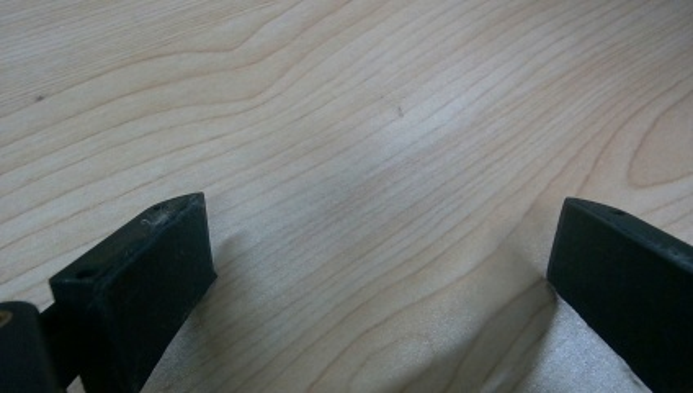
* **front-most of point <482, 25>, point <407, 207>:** point <407, 207>
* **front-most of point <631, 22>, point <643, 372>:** point <643, 372>
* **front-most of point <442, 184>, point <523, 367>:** point <523, 367>
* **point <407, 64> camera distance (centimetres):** 13.0
